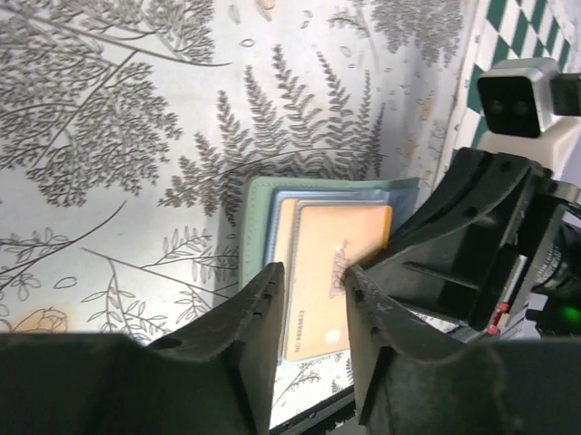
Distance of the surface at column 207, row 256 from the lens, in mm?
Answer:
185 millimeters.
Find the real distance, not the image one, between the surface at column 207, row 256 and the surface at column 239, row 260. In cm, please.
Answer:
1.5 centimeters.
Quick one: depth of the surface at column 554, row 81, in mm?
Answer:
209 millimeters.
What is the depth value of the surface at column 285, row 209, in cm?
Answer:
18.2 centimeters.
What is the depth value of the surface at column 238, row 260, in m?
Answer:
0.198 meters.
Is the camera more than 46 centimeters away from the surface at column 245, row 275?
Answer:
No.
